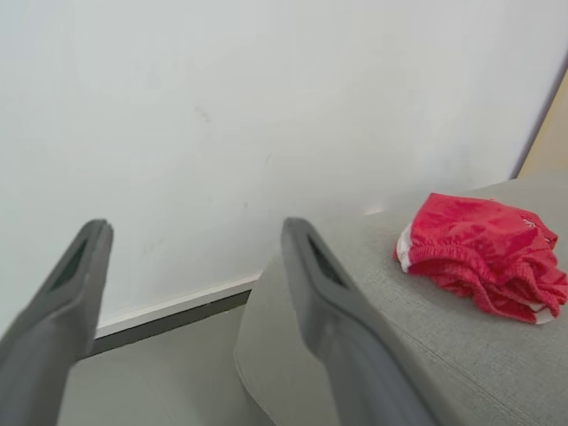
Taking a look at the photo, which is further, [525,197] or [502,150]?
[502,150]

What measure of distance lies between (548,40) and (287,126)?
1013 millimetres

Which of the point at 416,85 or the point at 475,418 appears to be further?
the point at 416,85

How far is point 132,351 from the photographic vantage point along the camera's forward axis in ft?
2.432

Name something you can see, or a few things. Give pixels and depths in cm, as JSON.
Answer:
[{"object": "garment", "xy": [484, 266], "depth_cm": 48.2}]

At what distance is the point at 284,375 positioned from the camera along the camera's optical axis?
0.556m

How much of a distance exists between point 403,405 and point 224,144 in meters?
0.662

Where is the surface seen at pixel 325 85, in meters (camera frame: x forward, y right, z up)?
(0.807, 0.074, 0.237)

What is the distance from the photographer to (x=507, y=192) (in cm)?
81.6

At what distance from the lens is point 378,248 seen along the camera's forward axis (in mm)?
571

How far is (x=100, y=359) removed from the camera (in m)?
0.700

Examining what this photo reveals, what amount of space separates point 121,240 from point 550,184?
0.773 metres

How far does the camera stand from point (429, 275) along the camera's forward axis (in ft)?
1.717

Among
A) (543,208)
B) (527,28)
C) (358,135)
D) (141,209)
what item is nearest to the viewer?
(141,209)

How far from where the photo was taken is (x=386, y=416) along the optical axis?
6.8 centimetres

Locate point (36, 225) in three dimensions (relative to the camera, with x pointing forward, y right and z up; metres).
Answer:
(0.527, -0.337, -0.019)

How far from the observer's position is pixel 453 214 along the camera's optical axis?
0.535 metres

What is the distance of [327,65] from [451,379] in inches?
21.81
